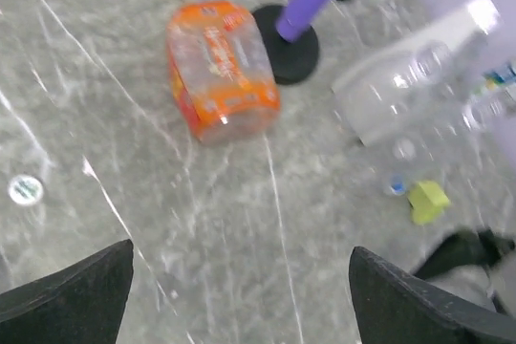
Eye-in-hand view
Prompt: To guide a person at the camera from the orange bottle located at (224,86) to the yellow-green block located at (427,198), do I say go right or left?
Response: right

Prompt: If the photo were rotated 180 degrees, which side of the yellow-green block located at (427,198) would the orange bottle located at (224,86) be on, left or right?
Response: right

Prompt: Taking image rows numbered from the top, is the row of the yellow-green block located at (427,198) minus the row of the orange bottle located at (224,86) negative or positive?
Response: positive

